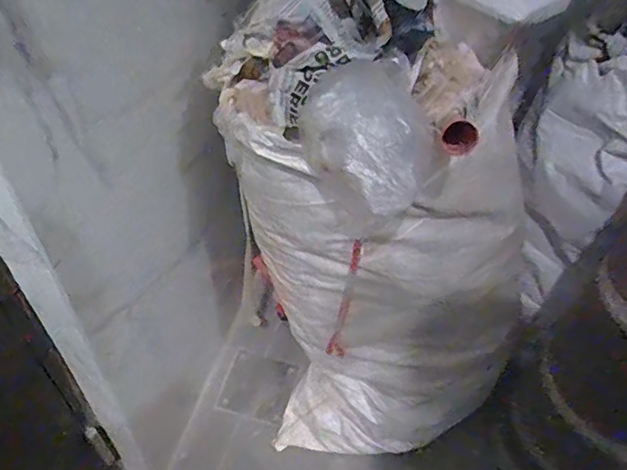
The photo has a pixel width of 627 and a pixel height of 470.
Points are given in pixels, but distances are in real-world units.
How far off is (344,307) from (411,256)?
0.392 ft

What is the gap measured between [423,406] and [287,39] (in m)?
0.58

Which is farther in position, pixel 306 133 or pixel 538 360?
pixel 538 360

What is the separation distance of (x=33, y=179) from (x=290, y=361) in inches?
27.85

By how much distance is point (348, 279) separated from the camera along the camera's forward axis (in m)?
0.63

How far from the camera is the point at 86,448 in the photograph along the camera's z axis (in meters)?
0.67

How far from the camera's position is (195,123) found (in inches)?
26.51

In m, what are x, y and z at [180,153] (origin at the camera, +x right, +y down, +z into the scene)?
(-0.169, -0.102, 0.669)

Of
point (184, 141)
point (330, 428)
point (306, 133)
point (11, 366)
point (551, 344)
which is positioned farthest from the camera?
point (330, 428)

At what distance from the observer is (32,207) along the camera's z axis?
395 mm

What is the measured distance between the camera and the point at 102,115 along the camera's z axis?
49.0cm

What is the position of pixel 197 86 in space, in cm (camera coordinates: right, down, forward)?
(-14.2, -18.0, 64.7)

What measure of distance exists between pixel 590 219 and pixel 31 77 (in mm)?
685

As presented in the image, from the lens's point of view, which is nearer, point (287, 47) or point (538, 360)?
point (287, 47)

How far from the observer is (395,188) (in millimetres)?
434

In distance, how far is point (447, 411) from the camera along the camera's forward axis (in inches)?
32.73

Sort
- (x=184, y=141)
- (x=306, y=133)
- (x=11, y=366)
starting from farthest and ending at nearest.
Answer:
(x=184, y=141) > (x=11, y=366) > (x=306, y=133)

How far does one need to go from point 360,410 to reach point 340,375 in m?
0.07

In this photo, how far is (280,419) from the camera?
949mm

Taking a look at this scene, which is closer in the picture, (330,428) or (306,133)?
(306,133)

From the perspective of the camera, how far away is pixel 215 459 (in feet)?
2.92

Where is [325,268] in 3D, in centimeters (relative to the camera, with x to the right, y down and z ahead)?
(1.4, 3.9, 62.8)

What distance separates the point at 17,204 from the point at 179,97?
298 mm
